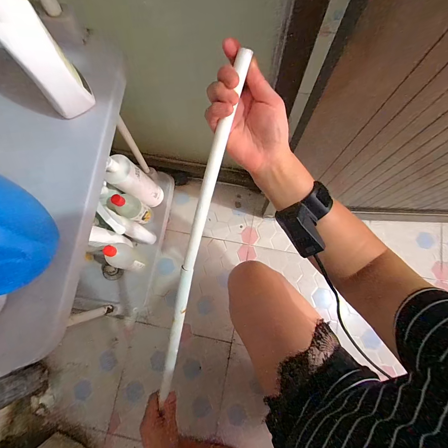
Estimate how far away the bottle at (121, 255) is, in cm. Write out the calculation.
Edge pixels: (103, 254), (144, 263)
True size ≈ 11.1 cm
Size in pixels = √((144 − 103)² + (263 − 254)²) = 42 px
Focal length ≈ 250 px
Depth = focal length × true size / size in pixels = 250 × 11.1 / 42 = 66.1 cm
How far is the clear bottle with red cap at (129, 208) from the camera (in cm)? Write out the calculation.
Edge pixels: (108, 198), (151, 216)
True size ≈ 12.8 cm
Size in pixels = √((151 − 108)² + (216 − 198)²) = 47 px
Depth = focal length × true size / size in pixels = 250 × 12.8 / 47 = 68.1 cm
